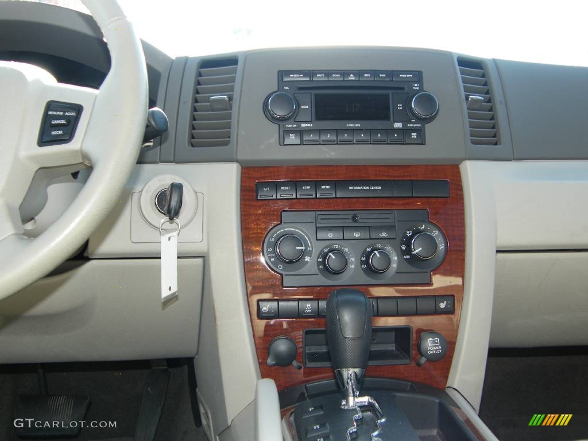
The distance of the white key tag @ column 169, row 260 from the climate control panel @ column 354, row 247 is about 23.3 cm.
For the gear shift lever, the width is 4.8 cm.
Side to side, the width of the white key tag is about 1.9 cm.
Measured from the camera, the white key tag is 87.1 cm away.
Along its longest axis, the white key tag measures 9.6 cm.
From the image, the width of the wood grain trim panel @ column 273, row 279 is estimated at 28.4 cm.
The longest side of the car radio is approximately 22.4 cm.
